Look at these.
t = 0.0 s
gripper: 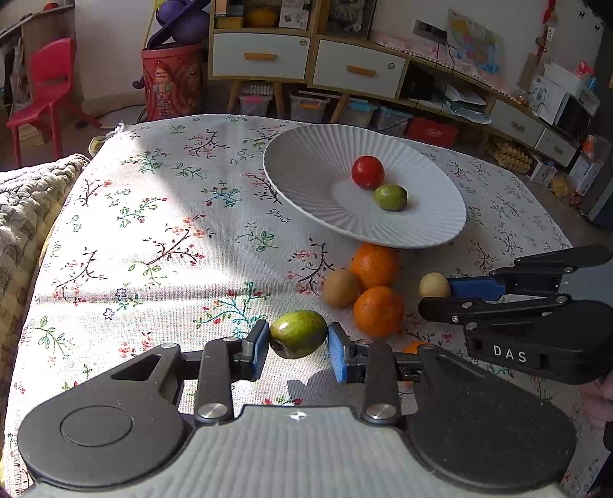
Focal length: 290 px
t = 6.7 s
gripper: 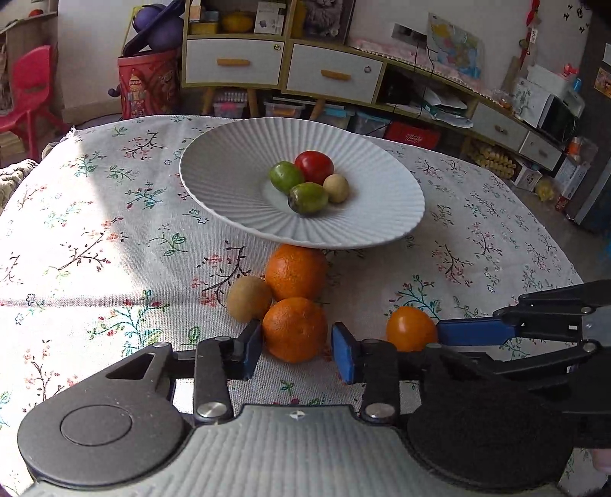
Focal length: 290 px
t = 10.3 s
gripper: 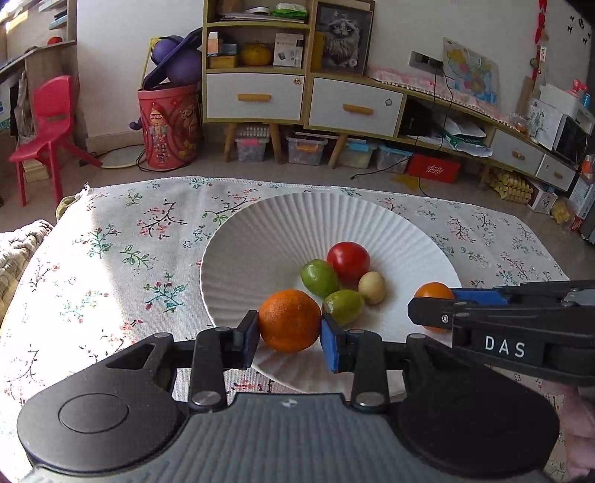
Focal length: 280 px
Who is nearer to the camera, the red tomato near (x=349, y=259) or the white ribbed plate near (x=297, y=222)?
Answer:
The red tomato
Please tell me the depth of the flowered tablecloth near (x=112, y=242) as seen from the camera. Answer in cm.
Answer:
24.5 cm
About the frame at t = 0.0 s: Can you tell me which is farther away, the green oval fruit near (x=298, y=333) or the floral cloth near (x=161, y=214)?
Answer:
The floral cloth
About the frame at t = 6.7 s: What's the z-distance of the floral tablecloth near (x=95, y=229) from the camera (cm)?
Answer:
18.9 cm
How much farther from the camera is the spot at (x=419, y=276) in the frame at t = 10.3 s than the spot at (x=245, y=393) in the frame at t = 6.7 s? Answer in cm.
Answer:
8.7 cm
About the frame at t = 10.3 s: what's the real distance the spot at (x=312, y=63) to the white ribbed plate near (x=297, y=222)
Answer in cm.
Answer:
95.0 cm
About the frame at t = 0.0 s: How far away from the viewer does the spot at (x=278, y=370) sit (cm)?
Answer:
17.3 cm
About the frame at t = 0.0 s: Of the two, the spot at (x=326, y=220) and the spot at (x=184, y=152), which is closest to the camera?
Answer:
The spot at (x=326, y=220)
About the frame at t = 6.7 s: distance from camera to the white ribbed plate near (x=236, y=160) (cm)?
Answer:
25.1 cm
